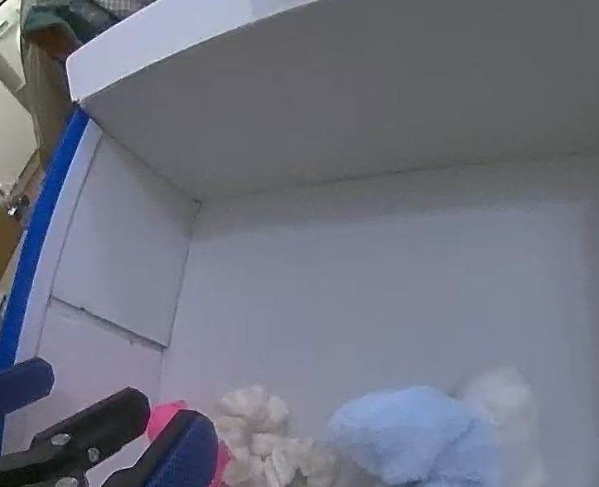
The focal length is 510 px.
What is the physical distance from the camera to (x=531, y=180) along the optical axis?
23.9cm

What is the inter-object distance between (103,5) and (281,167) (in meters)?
0.389

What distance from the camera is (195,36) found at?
380 millimetres

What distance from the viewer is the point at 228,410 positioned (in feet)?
0.780

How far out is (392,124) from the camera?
0.250 meters

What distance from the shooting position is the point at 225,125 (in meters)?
0.278

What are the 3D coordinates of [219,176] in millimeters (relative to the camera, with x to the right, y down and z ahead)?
(-53, -43, 329)

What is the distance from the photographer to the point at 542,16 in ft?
0.545

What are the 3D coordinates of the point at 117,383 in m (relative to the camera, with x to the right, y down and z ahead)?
(-0.114, 0.081, 0.289)

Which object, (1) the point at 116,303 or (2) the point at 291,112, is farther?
(1) the point at 116,303

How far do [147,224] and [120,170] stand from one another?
3.9 cm

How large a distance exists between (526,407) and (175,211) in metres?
0.262

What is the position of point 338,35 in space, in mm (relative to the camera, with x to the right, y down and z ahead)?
(13, -88, 204)

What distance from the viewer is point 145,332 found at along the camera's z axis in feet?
1.027

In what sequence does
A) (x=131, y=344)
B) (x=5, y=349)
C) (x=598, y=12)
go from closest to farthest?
(x=598, y=12) → (x=5, y=349) → (x=131, y=344)

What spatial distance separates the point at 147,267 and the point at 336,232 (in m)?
0.127

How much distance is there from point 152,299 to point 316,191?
4.94 inches

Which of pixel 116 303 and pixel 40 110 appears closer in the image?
pixel 116 303

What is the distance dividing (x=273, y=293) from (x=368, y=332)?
0.224 ft

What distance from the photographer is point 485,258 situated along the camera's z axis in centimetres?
23.4

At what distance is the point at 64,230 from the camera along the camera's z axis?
0.874ft

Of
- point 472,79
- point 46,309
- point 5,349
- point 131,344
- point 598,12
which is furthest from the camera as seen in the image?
point 131,344

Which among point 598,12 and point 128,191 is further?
point 128,191
